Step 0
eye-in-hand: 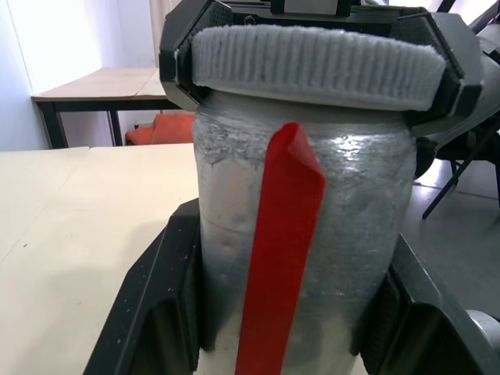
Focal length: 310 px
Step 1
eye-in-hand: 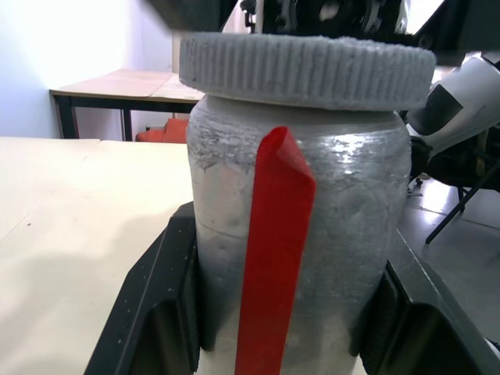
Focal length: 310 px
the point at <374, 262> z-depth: 61 mm
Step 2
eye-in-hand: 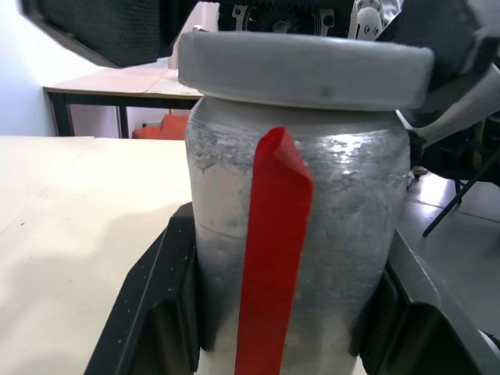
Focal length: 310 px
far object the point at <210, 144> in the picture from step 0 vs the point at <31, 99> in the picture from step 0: the point at <31, 99> in the picture from step 0
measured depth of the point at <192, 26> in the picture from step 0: 67 mm
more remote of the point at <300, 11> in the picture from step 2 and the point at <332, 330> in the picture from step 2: the point at <300, 11> in the picture from step 2
